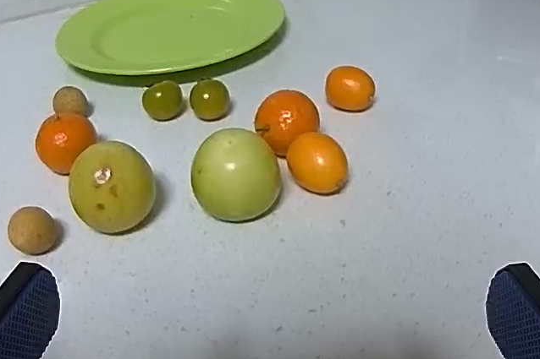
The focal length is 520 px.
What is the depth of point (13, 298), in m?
0.087
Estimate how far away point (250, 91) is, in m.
0.405
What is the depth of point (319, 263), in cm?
25.9
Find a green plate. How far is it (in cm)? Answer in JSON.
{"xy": [182, 24], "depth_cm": 51.7}
